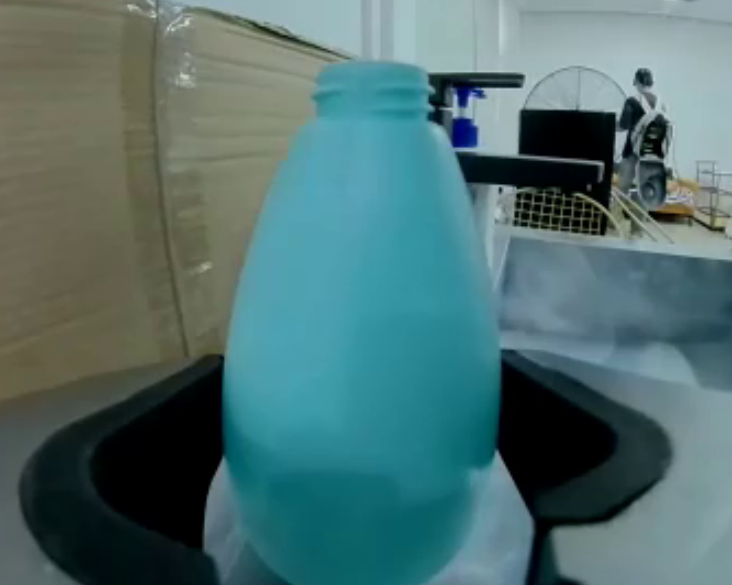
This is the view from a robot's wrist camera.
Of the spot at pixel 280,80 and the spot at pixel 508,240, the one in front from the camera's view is the spot at pixel 280,80.
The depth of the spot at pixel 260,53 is 6.8 in.
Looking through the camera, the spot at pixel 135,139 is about 5.0 in away.
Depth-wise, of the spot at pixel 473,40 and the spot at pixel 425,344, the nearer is the spot at pixel 425,344.
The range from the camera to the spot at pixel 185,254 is 6.7 in.
